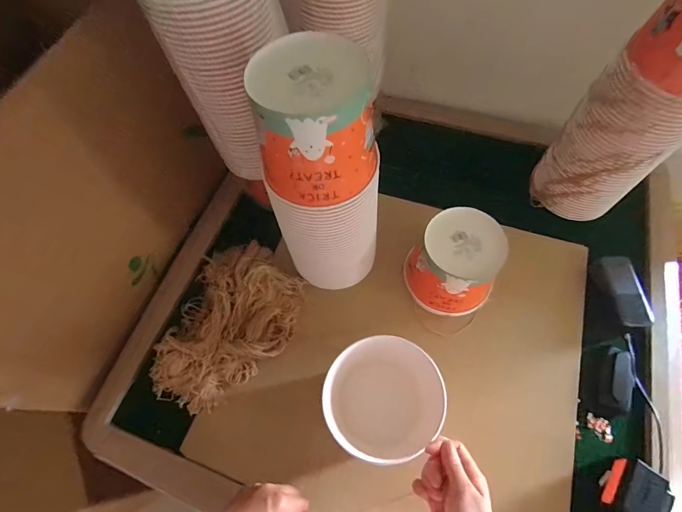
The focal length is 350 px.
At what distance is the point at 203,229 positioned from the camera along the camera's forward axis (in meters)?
0.79

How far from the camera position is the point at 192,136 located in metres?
0.72

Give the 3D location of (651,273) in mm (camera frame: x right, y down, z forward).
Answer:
(599, 33, 683)

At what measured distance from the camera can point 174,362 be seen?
0.63 meters

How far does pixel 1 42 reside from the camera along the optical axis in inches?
15.15

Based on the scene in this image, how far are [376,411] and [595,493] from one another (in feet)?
1.10

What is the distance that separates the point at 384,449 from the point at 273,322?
284mm

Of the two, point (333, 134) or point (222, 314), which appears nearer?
point (333, 134)

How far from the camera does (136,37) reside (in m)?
0.56

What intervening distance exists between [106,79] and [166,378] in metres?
0.49

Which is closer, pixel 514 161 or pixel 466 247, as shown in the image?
pixel 466 247

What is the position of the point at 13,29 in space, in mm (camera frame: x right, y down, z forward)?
(-364, -252, 394)

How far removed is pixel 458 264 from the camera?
0.55 meters

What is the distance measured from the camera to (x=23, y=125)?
17.70 inches

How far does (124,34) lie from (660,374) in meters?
1.02

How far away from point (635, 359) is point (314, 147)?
646 mm

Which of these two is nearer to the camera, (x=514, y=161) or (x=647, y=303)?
(x=647, y=303)

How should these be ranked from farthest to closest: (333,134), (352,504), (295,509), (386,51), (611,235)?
(386,51) → (611,235) → (352,504) → (295,509) → (333,134)

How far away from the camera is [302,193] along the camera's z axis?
43.2 cm

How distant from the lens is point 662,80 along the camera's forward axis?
487 millimetres

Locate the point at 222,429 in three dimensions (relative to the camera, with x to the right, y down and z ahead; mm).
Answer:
(-202, 296, 603)

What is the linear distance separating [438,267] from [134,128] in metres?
0.57

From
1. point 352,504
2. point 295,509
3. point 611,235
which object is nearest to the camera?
point 295,509
